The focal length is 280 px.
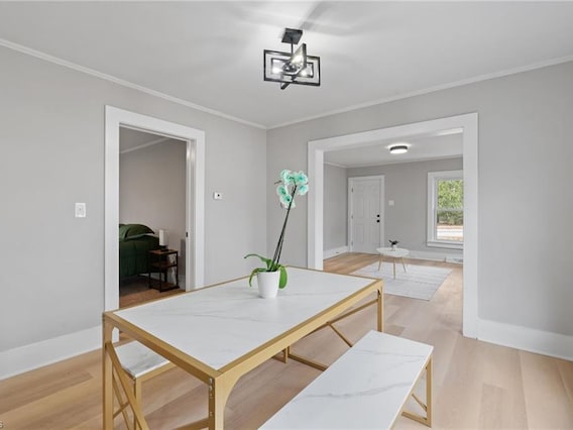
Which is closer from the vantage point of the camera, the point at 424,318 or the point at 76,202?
the point at 76,202

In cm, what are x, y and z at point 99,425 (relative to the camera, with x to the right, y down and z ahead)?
(-106, 119, 159)

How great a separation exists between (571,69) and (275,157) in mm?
3056

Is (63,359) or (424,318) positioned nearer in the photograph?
(63,359)

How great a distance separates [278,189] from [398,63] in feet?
5.67

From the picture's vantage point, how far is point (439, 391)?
1.90 m

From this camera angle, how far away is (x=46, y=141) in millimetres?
2216

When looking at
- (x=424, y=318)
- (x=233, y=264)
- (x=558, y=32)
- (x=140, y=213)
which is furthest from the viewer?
(x=140, y=213)

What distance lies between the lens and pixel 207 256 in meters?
3.41

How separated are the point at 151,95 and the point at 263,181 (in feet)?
5.97

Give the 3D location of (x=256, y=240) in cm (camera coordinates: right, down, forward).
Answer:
(-43, 37, 408)

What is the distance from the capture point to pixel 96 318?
97.7 inches

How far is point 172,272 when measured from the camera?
451cm

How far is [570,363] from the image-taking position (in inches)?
87.9

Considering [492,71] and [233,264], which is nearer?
[492,71]

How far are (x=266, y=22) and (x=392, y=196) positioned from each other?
6169 millimetres

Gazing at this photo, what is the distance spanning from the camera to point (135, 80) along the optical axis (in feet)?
8.63

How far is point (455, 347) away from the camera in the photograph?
2503 mm

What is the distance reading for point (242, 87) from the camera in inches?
111

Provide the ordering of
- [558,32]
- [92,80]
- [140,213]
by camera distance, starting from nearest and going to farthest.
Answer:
1. [558,32]
2. [92,80]
3. [140,213]

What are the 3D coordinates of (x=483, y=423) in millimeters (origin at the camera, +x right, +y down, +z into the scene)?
(1104, 1168, 1613)

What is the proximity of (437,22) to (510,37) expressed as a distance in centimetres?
63

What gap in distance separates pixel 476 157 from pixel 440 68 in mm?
875
